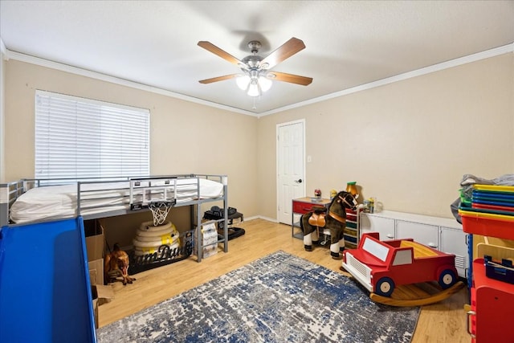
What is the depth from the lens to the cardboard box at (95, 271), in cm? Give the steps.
Edge pixels: (95, 259), (96, 284)
True size parallel to the image plane: about 24.9 cm
Apparent size = sqrt((96 - 95)^2 + (284 - 259)^2) = 25 px
Focal length: about 200 px
Distance from the camera = focal length * true size / apparent size = 200 * 24.9 / 25 = 199.2 cm
